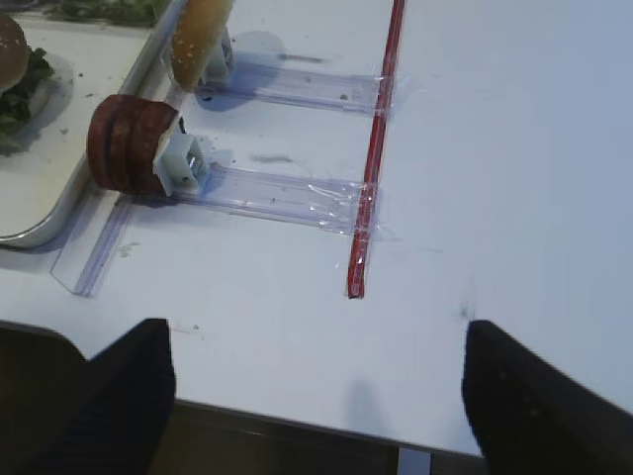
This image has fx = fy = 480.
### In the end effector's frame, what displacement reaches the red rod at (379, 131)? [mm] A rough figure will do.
Right 49 mm / up 2 mm / forward 278 mm

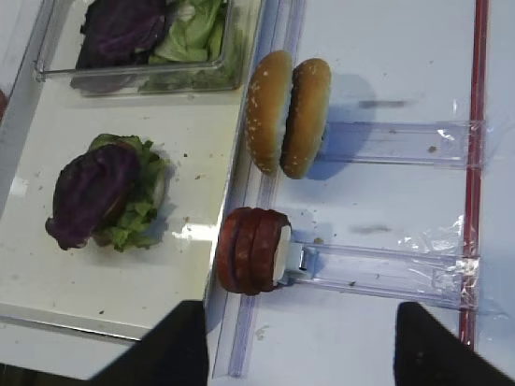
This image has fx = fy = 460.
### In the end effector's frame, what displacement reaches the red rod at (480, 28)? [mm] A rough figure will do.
Right 154 mm / up 74 mm / forward 321 mm

